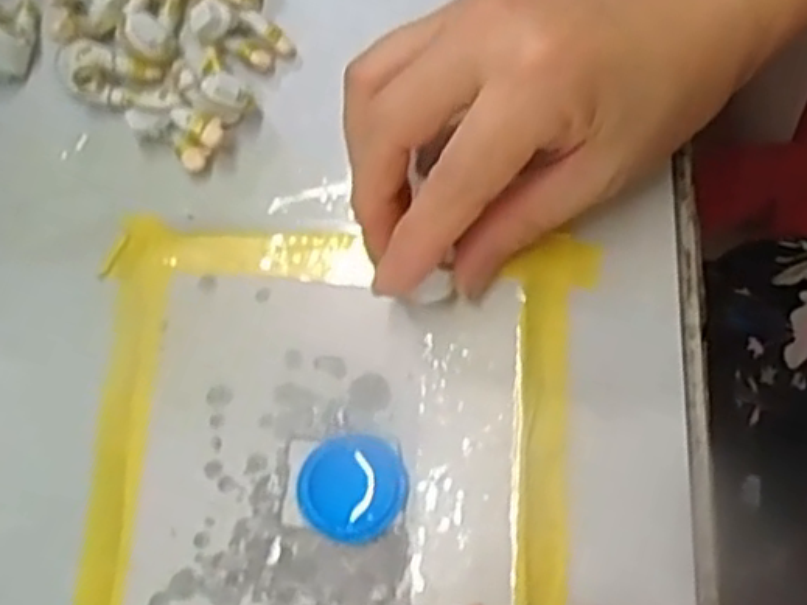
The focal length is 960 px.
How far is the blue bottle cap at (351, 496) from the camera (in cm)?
27.1
